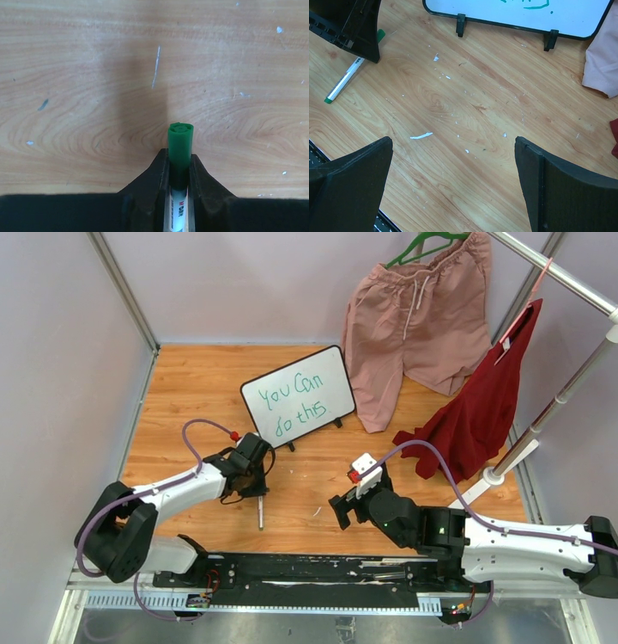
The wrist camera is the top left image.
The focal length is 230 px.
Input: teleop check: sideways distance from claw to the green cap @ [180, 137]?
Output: Right by 1 mm.
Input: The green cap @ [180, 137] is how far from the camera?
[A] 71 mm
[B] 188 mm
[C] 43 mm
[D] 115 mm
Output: [D] 115 mm
